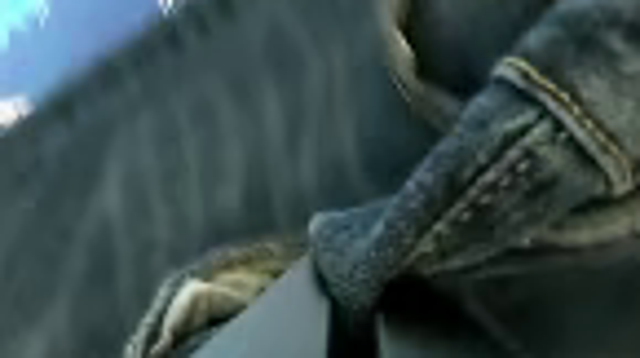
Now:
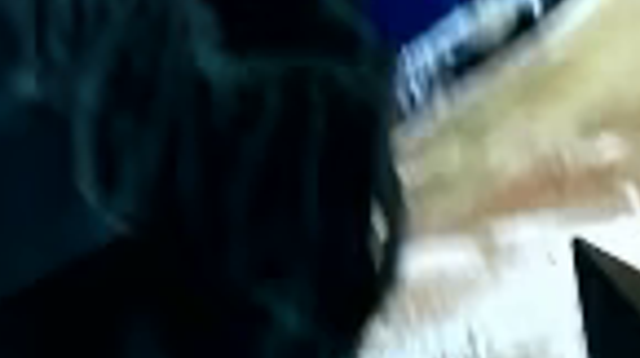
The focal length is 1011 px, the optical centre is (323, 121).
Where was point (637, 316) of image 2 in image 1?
on the gripper
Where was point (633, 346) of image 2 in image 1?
on the gripper
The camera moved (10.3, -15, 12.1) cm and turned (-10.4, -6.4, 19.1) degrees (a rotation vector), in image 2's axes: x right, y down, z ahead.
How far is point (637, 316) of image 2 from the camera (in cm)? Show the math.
Same point in image 1: it moves with the camera, so can't triangulate
Depth by eye ~ 15.0 cm
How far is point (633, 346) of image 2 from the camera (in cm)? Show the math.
Same point in image 1: it moves with the camera, so can't triangulate
Depth by eye ~ 15.7 cm
